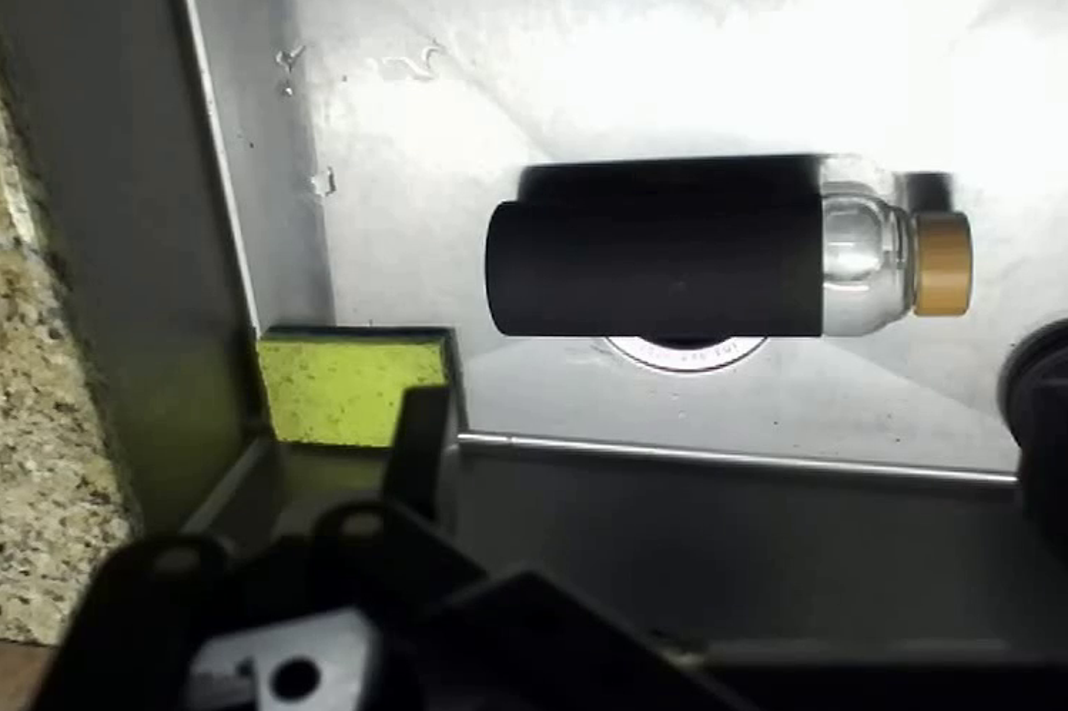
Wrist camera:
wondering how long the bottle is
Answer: 234 millimetres
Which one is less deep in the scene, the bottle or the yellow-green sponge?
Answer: the bottle
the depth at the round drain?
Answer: 611 millimetres
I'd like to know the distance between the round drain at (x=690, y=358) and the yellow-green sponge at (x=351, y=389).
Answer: 215 millimetres
